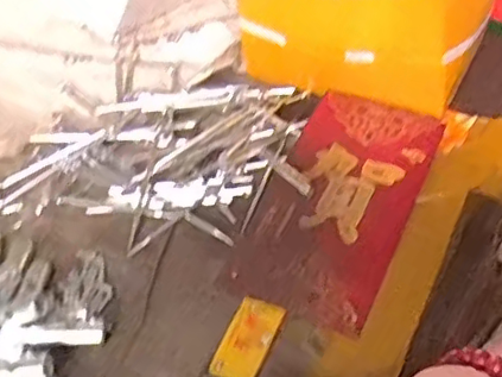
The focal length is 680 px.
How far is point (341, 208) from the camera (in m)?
0.409
